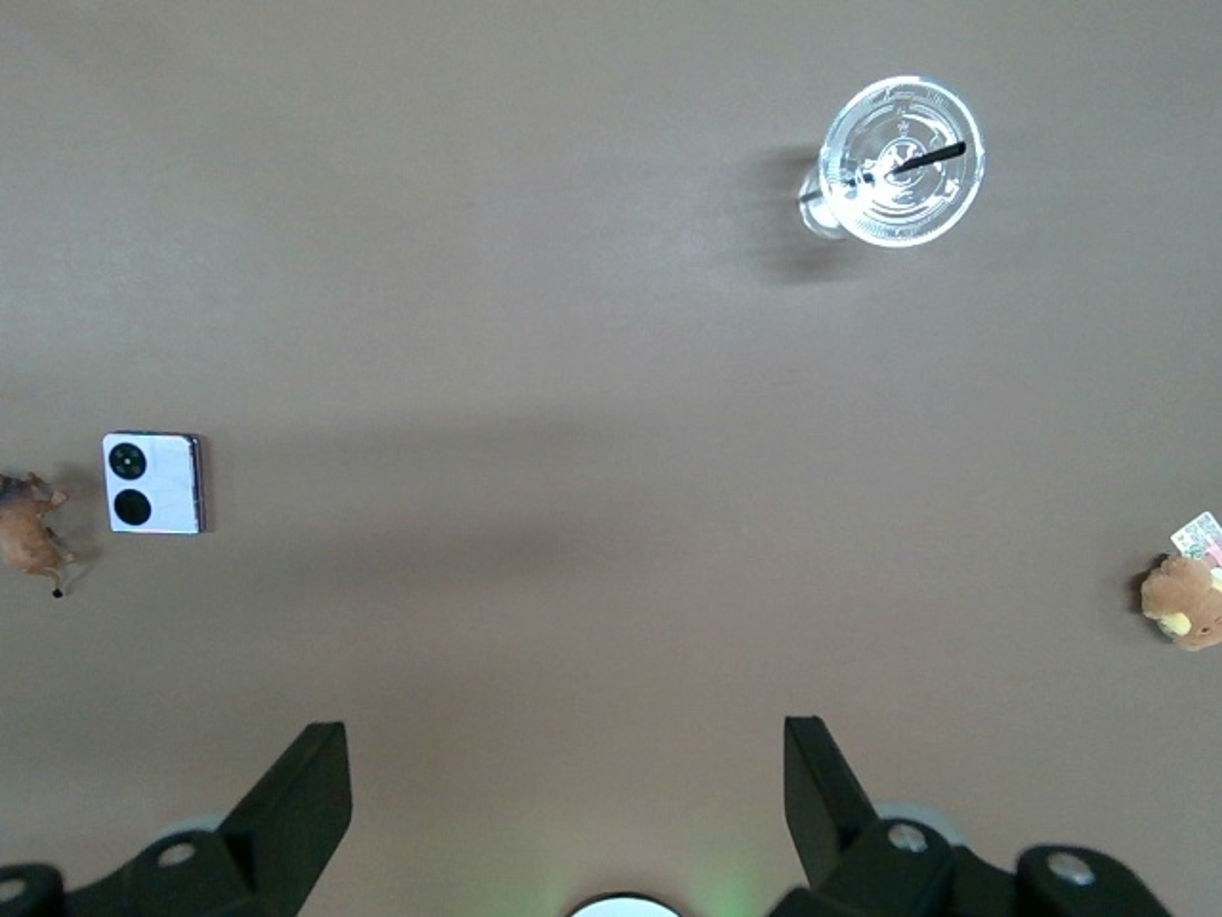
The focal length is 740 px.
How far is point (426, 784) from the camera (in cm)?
68.5
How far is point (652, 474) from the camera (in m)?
0.620
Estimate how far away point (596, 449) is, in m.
0.617
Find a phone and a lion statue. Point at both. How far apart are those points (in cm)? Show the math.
Phone: at (151, 484), depth ~ 61.5 cm
Lion statue: at (29, 533), depth ~ 61.2 cm
Gap across the image ~ 10.9 cm
Depth gap = 61.5 - 61.2 = 0.3 cm
Straight-line distance = sqrt(gap across the image**2 + depth gap**2) = sqrt(10.9**2 + 0.3**2) = 10.9 cm
